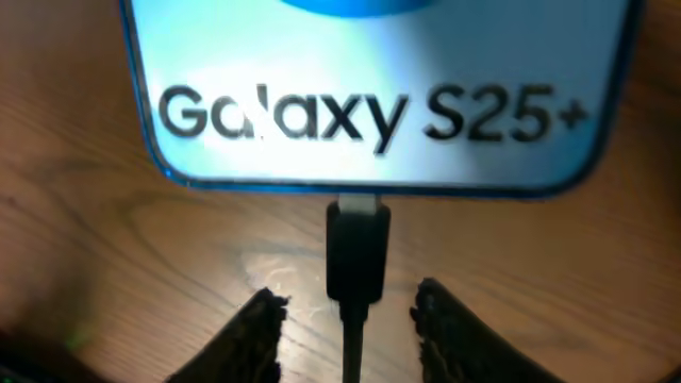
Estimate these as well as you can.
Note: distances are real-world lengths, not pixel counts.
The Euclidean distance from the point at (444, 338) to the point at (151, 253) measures 11.8 inches.
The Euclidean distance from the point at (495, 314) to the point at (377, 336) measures 3.7 inches.
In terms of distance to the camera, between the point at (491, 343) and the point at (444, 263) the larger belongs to the point at (444, 263).
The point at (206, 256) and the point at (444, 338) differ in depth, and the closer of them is the point at (444, 338).
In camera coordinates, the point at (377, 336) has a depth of 11.1 inches.
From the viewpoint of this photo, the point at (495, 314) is 10.6 inches away.
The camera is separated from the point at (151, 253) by 12.1 inches.
